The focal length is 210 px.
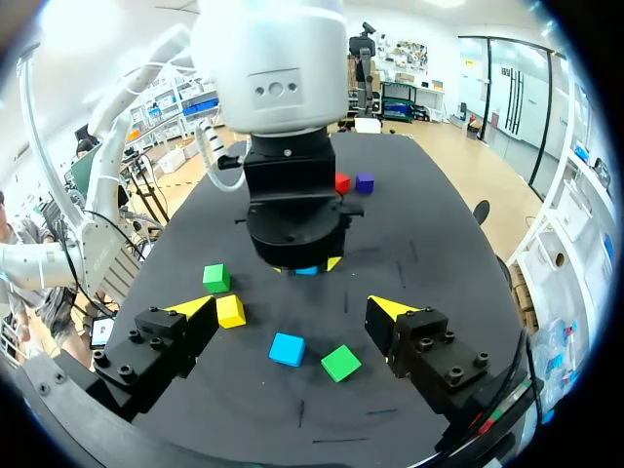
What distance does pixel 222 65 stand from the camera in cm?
8.6

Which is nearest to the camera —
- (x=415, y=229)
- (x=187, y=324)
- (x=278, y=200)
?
(x=187, y=324)

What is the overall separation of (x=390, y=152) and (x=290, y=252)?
0.547m

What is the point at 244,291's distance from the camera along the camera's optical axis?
27.5 cm

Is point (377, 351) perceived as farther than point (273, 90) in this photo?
Yes

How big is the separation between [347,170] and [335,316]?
35.8 cm

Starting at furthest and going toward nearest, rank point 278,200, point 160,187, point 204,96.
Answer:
1. point 204,96
2. point 160,187
3. point 278,200

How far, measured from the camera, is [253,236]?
13.8 centimetres

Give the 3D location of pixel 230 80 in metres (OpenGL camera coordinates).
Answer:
(-0.039, 0.084, -0.092)

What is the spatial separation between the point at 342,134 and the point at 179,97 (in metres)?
4.761

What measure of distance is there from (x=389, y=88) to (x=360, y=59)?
216.8 centimetres

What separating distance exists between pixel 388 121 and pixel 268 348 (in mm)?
4127

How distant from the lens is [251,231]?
5.53 inches

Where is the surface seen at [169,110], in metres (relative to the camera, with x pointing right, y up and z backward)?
(-3.054, 2.751, -3.615)

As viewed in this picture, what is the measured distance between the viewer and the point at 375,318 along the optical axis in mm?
87

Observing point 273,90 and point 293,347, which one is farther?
point 293,347

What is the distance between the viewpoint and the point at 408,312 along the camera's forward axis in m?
0.071

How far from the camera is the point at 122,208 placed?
0.558 m

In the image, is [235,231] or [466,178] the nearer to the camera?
[235,231]

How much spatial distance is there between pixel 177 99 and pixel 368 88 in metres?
4.074

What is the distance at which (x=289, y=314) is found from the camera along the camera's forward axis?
0.801 feet

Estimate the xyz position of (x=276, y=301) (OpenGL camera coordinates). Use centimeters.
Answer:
(-2.8, -10.0, -25.9)

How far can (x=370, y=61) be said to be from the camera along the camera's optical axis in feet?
5.773
